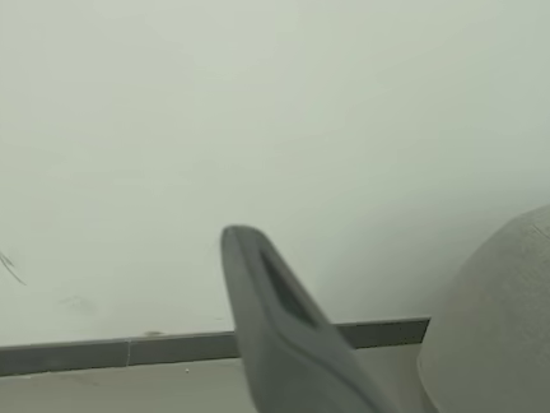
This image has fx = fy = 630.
Input: The point at [15, 108] or the point at [429, 332]: which one is farther away from the camera? Tell me briefly.
Output: The point at [429, 332] is further away.
Input: Quick one: depth of the point at [542, 209]? Roughly is fine. Tell me briefly.
Output: That's 71 centimetres.
Input: farther from camera: the point at [475, 212] or the point at [38, 306]? Tell me briefly.
Output: The point at [475, 212] is the more distant one.
